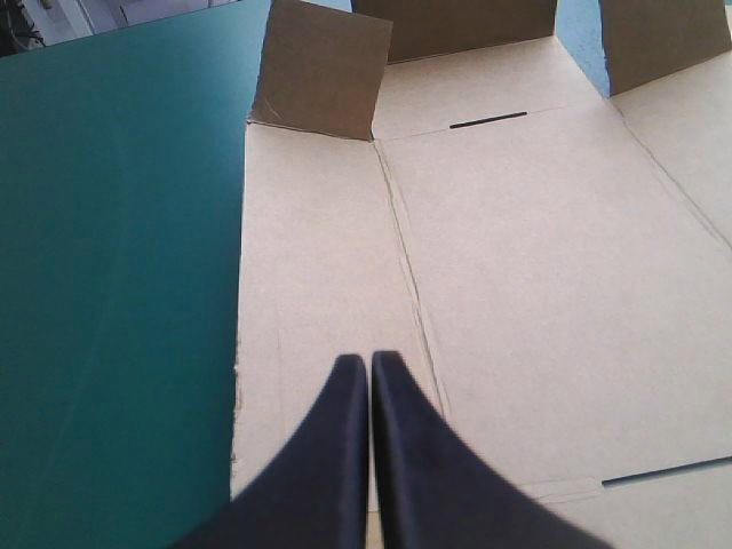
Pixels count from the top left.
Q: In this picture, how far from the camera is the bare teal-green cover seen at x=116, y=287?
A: 36.7 cm
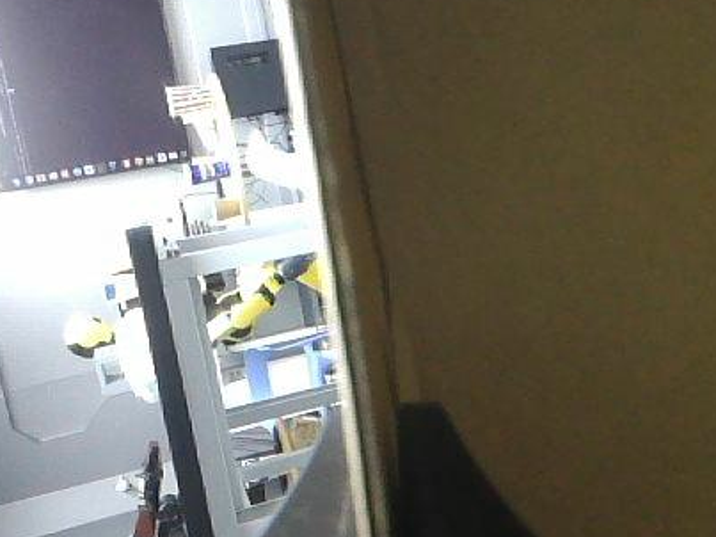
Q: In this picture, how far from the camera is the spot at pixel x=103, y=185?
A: 413.4 cm
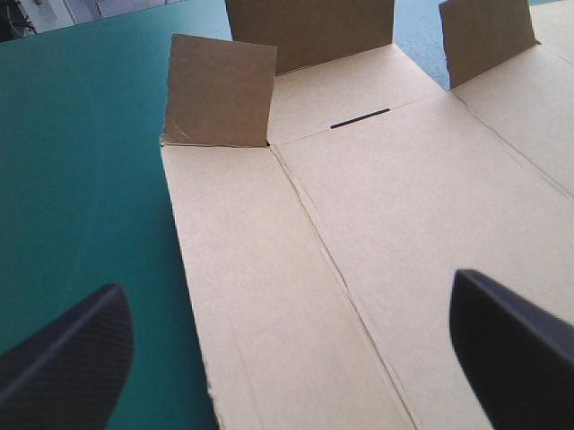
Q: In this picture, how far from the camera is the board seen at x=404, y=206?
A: 33.5 cm
